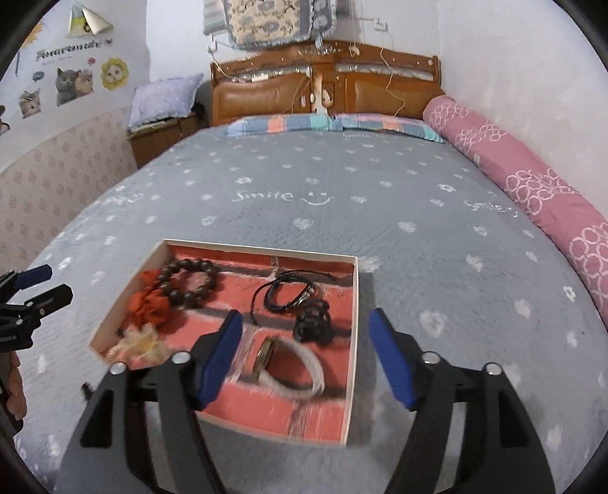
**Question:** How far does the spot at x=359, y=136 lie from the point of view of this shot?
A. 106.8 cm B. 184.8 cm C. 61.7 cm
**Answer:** A

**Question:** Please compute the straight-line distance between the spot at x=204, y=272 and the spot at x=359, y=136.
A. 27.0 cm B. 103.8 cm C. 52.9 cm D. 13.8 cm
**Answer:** B

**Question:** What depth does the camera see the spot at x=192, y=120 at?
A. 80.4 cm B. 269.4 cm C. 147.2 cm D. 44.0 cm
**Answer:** C

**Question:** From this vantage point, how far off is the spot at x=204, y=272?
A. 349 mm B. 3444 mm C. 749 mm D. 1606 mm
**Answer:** A

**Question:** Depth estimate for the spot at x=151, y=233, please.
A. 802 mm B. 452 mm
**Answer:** B

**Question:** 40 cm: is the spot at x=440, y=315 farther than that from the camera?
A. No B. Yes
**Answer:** A

